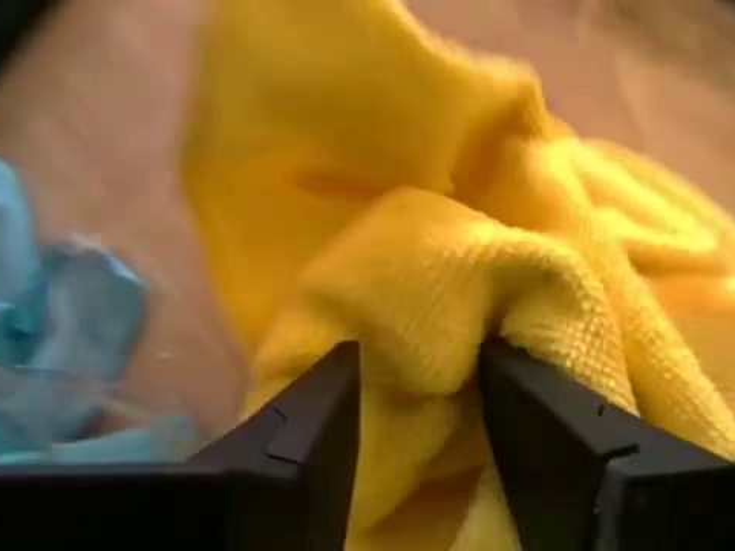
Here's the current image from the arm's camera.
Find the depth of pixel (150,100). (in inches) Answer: Pixel (150,100) appears at a camera distance of 11.5 inches.
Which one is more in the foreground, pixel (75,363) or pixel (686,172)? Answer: Looking at pixel (75,363) and pixel (686,172), what sits nearer the lens is pixel (686,172).
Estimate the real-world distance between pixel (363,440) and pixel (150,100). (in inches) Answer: The straight-line distance between pixel (363,440) and pixel (150,100) is 10.4 inches.
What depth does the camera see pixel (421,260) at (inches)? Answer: In camera coordinates, pixel (421,260) has a depth of 3.9 inches.
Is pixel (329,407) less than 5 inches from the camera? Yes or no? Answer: Yes
